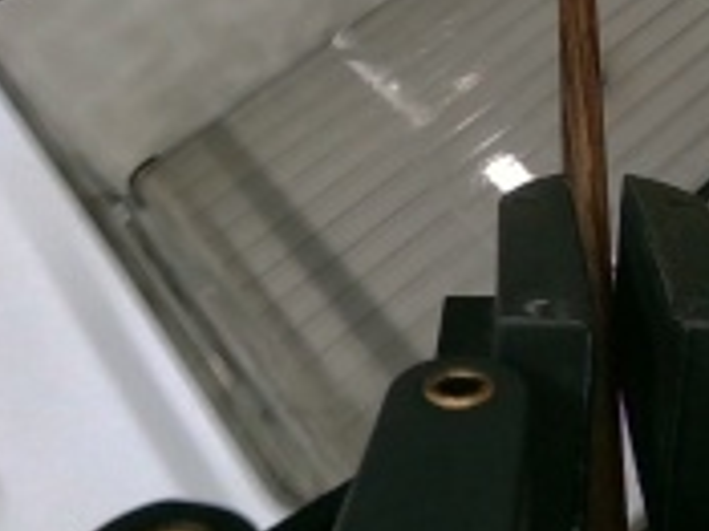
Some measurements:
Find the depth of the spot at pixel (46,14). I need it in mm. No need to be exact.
Looks like 230 mm.
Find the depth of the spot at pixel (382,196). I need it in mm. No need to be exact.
Looks like 257 mm.
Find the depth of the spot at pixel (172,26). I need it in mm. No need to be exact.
Looks like 253 mm.
